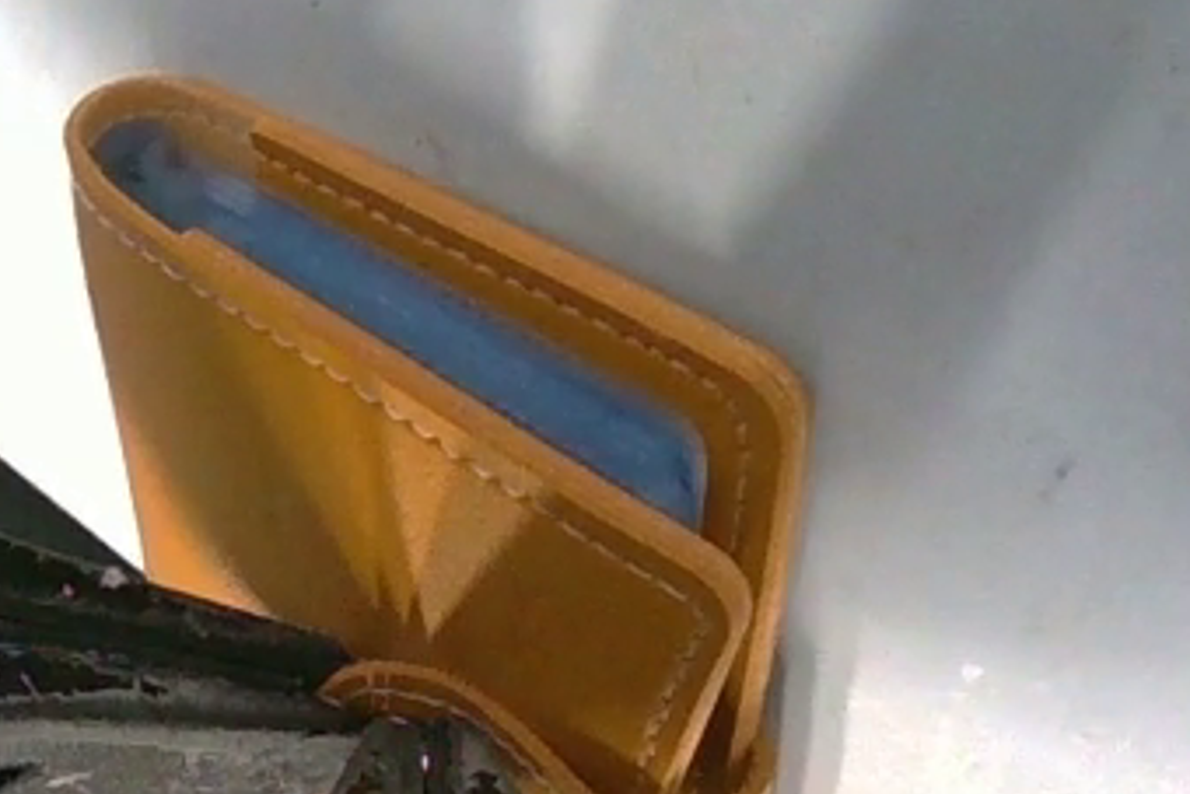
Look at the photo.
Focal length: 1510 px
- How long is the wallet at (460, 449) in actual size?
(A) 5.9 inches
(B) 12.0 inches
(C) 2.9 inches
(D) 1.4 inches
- C
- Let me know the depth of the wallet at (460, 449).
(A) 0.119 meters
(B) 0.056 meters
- A
